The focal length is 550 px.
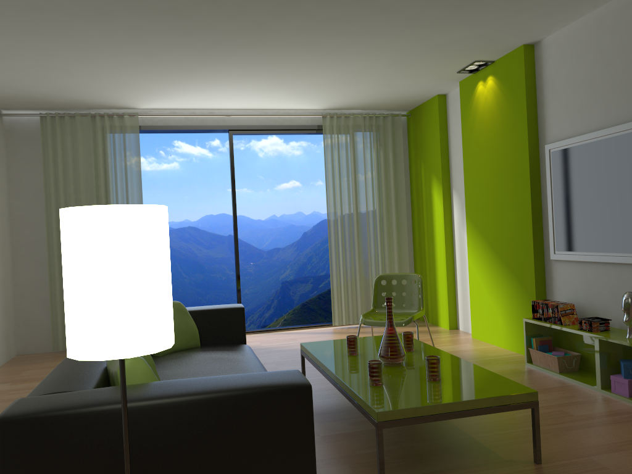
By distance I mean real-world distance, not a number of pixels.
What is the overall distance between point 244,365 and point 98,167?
3650 millimetres

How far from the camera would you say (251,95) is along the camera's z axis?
18.8ft

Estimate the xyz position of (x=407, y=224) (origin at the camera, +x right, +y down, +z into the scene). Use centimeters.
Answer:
(116, -15, 697)

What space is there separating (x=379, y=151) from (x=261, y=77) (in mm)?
2150

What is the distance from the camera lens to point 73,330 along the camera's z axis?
1.42 meters

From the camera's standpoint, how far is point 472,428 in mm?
3095

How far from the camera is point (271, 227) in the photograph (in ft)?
41.9

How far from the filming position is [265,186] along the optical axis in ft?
41.8

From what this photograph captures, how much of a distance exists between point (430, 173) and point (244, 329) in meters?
3.25

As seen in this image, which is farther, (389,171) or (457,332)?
(389,171)

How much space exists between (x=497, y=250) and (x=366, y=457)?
2891mm

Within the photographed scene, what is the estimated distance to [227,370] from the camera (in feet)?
10.6

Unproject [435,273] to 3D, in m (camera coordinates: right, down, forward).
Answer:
(1.39, 0.43, 6.39)

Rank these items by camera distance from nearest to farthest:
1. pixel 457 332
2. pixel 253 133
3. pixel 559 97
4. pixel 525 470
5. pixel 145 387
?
pixel 145 387, pixel 525 470, pixel 559 97, pixel 457 332, pixel 253 133

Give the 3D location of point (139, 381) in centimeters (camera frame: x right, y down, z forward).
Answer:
(-66, 54, 204)

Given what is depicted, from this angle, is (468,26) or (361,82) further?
(361,82)

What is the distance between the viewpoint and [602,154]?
3.85 meters

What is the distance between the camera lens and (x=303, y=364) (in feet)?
13.2

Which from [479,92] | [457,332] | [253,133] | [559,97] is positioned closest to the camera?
[559,97]

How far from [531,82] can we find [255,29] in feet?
7.61

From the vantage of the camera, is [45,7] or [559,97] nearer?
[45,7]

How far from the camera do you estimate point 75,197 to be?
597 cm

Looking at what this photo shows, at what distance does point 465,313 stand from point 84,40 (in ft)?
14.6
